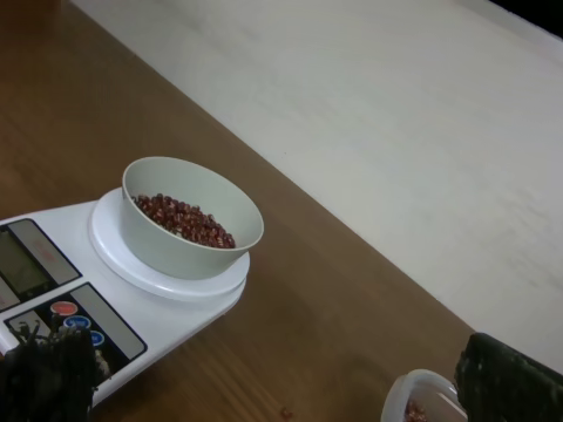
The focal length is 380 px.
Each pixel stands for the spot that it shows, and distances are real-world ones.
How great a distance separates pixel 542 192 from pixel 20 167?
24.68 inches

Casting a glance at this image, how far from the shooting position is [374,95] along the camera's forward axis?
23.79 inches

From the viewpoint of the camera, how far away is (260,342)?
342 mm

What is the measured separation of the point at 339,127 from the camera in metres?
0.642

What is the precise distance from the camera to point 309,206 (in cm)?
64.6

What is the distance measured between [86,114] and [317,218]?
0.369 meters

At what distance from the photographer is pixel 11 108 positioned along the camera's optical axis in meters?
0.433

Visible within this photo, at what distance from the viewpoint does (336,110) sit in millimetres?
639

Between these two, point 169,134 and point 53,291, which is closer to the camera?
point 53,291

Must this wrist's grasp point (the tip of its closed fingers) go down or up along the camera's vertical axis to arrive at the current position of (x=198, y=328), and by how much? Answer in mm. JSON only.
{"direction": "down", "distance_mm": 58}

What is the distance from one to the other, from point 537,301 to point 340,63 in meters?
0.468

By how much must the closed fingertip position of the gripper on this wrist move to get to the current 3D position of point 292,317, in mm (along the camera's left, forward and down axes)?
(-11, 298, 75)

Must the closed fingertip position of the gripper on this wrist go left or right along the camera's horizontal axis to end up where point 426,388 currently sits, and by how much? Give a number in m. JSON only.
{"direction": "right", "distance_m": 0.114}

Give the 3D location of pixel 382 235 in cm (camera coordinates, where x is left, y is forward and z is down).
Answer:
(-17.0, 63.7, 4.0)

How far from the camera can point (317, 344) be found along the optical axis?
0.379 m

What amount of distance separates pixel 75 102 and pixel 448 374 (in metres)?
0.599

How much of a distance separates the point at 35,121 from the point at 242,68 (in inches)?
15.12

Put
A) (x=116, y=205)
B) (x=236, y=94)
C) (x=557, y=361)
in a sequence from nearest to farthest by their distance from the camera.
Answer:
(x=116, y=205) → (x=557, y=361) → (x=236, y=94)

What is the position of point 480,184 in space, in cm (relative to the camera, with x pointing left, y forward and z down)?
(-29.0, 55.2, -3.9)

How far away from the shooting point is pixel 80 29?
76.9cm

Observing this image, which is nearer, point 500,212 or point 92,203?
point 92,203

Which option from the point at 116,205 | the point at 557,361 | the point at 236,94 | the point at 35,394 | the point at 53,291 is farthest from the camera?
the point at 236,94

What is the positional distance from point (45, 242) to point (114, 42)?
0.682 metres

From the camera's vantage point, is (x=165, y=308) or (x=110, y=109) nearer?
(x=165, y=308)

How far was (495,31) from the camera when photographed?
20.08 inches

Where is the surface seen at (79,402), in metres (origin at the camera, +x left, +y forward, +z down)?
(0.046, 0.087, 0.044)

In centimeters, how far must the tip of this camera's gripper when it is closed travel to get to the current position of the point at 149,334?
20.1
